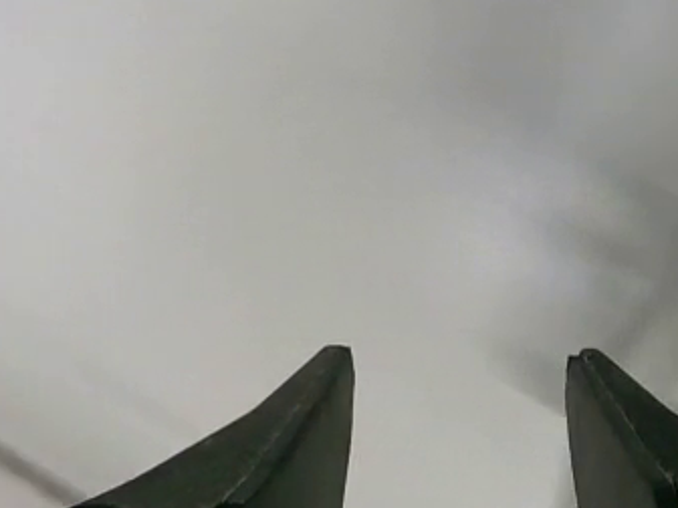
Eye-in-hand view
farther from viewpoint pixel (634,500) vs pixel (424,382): Pixel (424,382).
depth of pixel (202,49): 12.5 in.
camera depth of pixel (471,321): 12.6 in.
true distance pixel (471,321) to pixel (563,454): 2.9 in.
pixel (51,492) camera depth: 18.8 in.
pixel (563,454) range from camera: 13.0 in.
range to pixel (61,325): 16.3 in.
